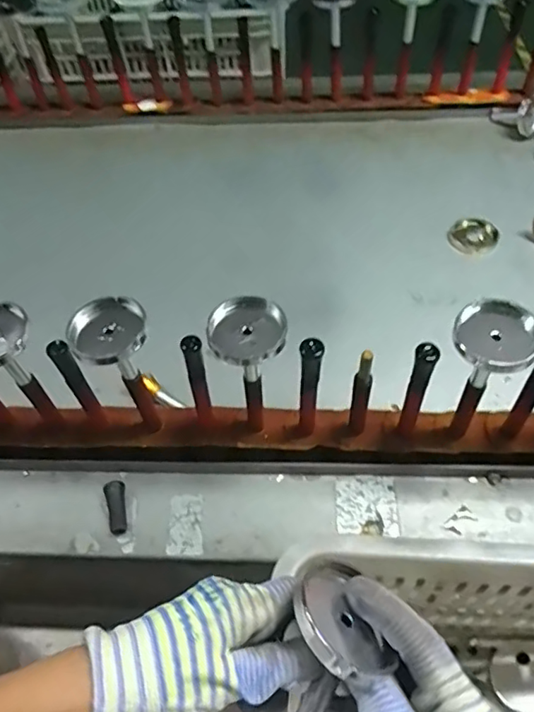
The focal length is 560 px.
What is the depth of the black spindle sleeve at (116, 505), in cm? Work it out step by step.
Opposite edges: (113, 480), (117, 536)
Real size ≈ 5.7 cm
Size in the image = √((117 − 113)² + (536 − 480)²) = 56 px
Depth = focal length × real size ÷ size in the image = 560 × 5.7 ÷ 56 = 57.0 cm
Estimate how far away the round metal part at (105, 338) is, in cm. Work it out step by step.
Opposite edges: (126, 297), (126, 380)
Real size ≈ 7.4 cm
Size in the image = 380 − 297 = 83 px
Depth = focal length × real size ÷ size in the image = 560 × 7.4 ÷ 83 = 49.9 cm
